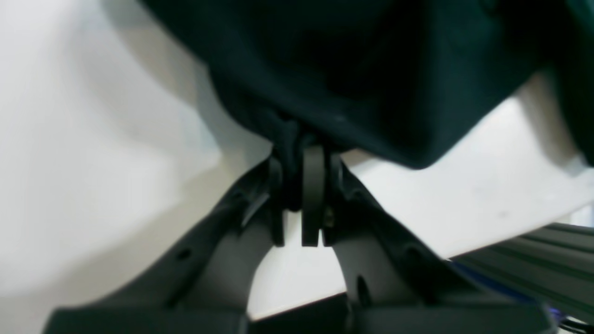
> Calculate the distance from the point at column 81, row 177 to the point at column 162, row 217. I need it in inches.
1.6in.
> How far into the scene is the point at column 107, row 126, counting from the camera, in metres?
0.113m.
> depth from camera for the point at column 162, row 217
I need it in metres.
0.114m.
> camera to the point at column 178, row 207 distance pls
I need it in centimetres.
11.4cm.
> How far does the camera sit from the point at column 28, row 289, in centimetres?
11.2cm.
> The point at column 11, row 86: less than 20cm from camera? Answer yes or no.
Yes.
